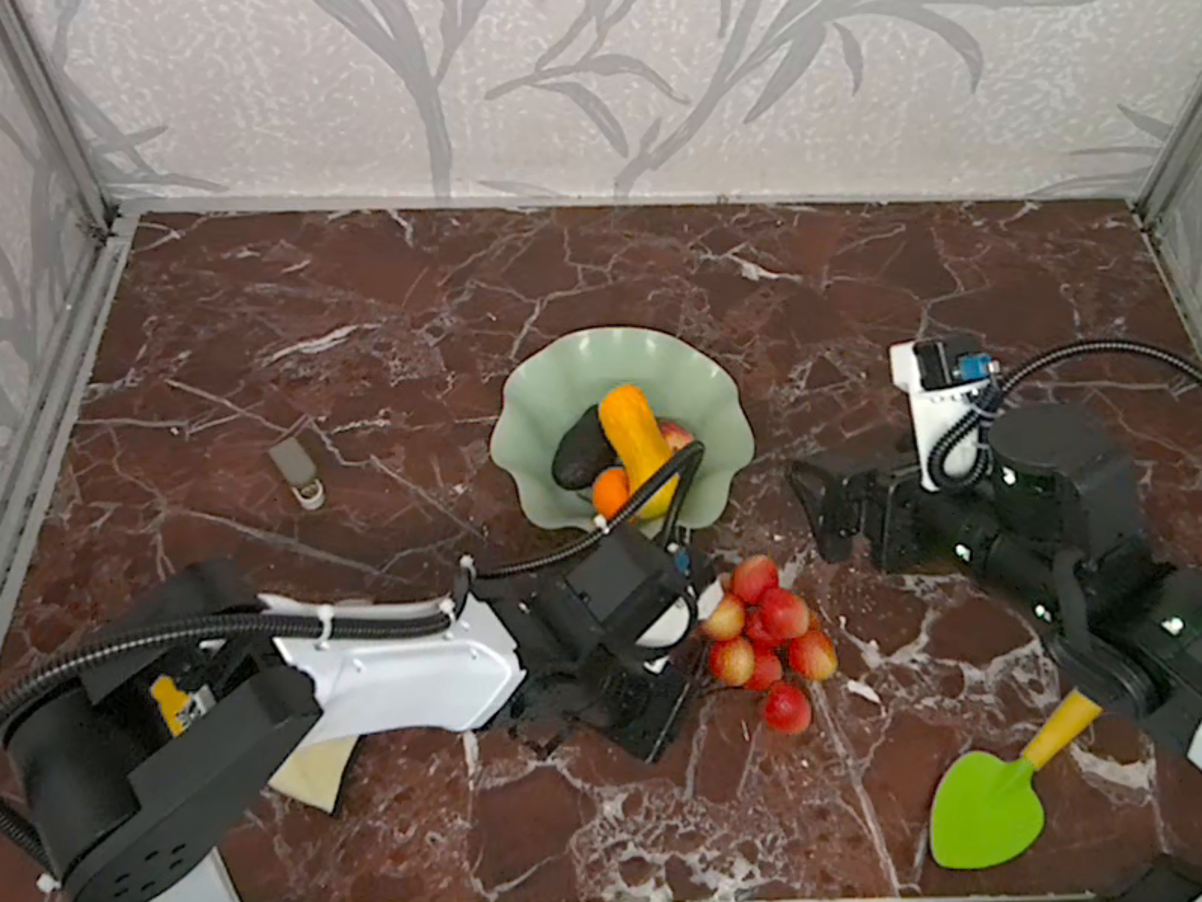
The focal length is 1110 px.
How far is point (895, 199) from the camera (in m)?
1.253
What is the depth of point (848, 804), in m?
0.838
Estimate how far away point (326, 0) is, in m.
1.082
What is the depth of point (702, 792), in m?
0.848
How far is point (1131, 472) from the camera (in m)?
0.566
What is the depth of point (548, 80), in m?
1.159
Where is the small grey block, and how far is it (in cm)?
(297, 468), 98.6 cm
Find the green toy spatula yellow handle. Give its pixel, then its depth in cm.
(987, 812), 83.4 cm
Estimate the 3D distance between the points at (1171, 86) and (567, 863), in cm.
96.9
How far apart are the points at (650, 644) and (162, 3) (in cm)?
76.0
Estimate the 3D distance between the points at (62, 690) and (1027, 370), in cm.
53.4
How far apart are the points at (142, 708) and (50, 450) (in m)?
0.654
